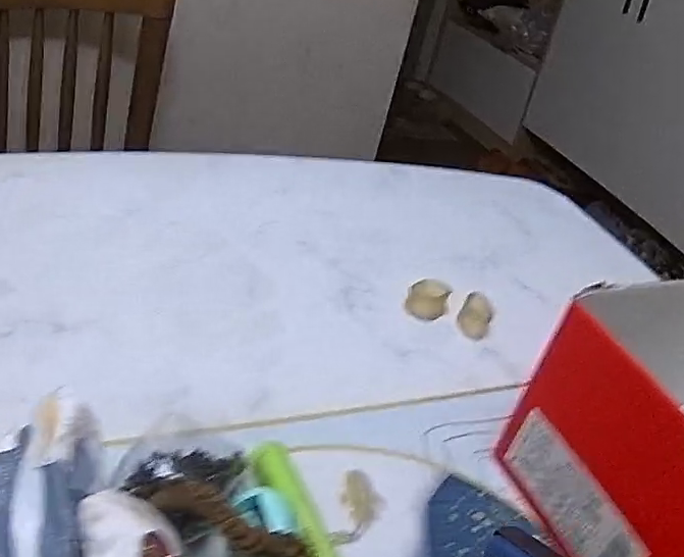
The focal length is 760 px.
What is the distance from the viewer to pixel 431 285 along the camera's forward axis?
515mm

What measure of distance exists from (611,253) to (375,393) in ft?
1.162

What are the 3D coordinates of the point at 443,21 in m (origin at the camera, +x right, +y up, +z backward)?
(0.458, 1.106, -3.160)

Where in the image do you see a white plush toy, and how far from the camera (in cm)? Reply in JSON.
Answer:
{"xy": [136, 550], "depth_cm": 24.4}

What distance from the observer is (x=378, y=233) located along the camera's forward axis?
589 mm

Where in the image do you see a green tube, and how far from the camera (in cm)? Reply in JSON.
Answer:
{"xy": [298, 503], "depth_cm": 32.8}

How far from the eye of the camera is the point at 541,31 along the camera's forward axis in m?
2.750

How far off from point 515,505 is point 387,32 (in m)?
1.201

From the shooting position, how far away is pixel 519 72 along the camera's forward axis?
2.810 metres

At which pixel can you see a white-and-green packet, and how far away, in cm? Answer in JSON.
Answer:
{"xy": [45, 550], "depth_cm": 22.9}

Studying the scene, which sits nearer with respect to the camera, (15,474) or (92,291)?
(15,474)

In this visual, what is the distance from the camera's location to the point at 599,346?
34.1 centimetres

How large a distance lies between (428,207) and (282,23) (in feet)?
2.596

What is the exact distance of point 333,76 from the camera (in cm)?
143.2

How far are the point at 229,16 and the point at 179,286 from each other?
3.031 ft

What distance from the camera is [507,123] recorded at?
2.901 meters

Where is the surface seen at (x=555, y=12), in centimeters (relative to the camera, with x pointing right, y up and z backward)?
(82.5, 101.0, -270.9)

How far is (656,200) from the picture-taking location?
231.6 cm

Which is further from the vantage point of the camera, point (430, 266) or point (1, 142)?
point (1, 142)
